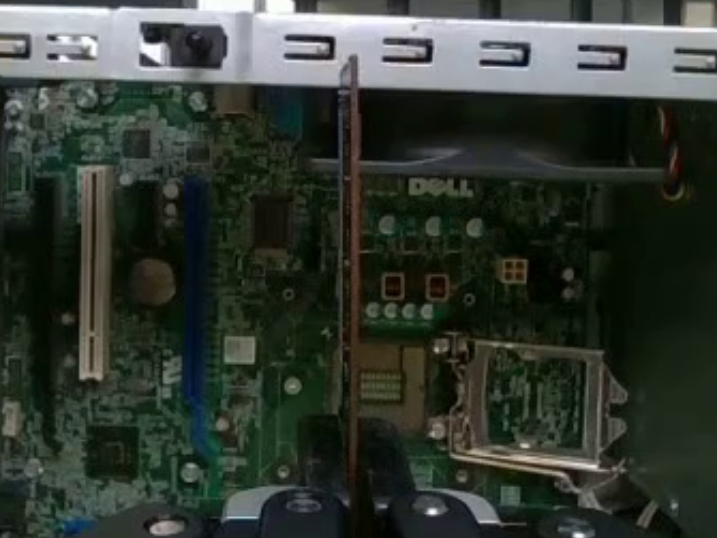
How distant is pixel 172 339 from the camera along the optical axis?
0.35 m

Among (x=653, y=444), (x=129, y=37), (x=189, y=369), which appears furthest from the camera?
(x=189, y=369)

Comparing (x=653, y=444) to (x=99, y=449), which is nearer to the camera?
(x=653, y=444)

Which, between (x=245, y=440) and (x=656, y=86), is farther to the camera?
(x=245, y=440)

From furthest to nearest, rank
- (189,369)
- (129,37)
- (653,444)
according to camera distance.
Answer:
1. (189,369)
2. (653,444)
3. (129,37)

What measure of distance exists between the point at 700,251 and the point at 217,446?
0.666 ft

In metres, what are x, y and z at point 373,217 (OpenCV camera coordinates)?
(0.006, -0.022, 0.351)

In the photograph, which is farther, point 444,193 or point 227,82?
point 444,193

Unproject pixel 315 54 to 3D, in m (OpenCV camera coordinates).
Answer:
(-0.010, -0.048, 0.186)

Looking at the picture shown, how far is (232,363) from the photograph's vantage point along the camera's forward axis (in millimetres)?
355

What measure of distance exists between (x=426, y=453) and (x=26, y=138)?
21.2 centimetres

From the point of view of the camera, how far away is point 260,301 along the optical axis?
0.35 meters

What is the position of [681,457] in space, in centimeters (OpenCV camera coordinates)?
(10.8, 6.2, 30.0)

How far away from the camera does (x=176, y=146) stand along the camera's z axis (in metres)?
0.34

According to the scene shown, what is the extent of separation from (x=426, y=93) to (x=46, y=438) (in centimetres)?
23.5

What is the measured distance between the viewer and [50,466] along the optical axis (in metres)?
0.36

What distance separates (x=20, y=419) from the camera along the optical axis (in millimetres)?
351

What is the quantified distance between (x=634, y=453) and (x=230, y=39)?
23.5 centimetres

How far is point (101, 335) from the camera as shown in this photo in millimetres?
335

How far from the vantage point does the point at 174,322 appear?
352 millimetres

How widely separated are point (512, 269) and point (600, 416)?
66 millimetres

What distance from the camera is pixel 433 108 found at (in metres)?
0.21

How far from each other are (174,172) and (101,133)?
3.4 centimetres
